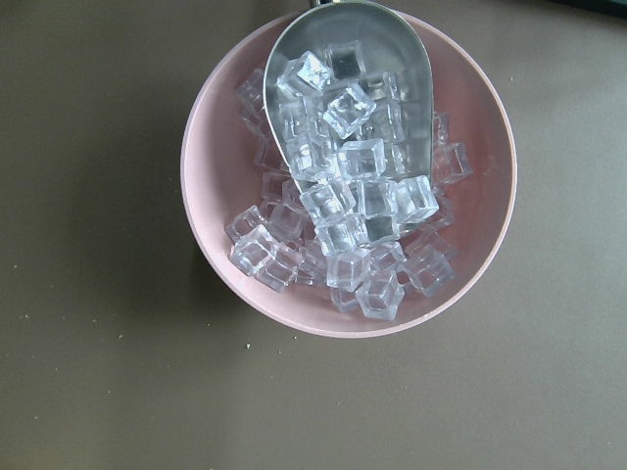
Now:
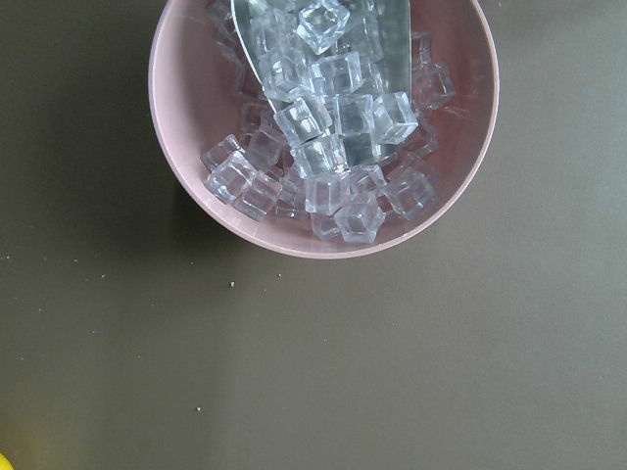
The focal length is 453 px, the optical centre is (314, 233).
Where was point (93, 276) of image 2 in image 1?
[110, 336]
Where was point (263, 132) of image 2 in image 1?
[286, 206]
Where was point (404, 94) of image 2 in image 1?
[425, 177]
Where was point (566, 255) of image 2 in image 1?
[576, 321]
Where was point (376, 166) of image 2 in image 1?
[396, 243]
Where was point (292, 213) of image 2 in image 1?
[311, 281]
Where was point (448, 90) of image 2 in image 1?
[465, 169]
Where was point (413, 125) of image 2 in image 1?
[434, 209]
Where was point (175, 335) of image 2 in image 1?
[190, 396]
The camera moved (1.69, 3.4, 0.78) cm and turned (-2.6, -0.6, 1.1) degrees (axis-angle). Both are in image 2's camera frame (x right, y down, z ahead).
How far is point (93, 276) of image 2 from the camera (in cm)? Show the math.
Match in image 1: (110, 336)
Lens distortion: small
Corrected for the turn = (110, 336) rotated by (2.6, 0.6, -1.1) degrees = (119, 318)
Disparity in y = 318 - 276 = 42 px
Pixels from centre = 318 - 233 = 85 px
Depth = (focal length * move down - pixels from centre * move ahead) / disparity = (453 * 3.4 - 85 * 0.78) / 42 = (1540.2 - 66.3) / 42 = 1473.9 / 42 = 35.1 cm
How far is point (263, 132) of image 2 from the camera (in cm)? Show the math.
Match in image 1: (286, 206)
Lens distortion: small
Corrected for the turn = (286, 206) rotated by (2.6, 0.6, -1.1) degrees = (290, 186)
Disparity in y = 186 - 132 = 54 px
Pixels from centre = 186 - 233 = -47 px
Depth = (focal length * move down - pixels from centre * move ahead) / disparity = (453 * 3.4 - (-47) * 0.78) / 54 = (1540.2 - (-36.66)) / 54 = 1576.86 / 54 = 29.2 cm
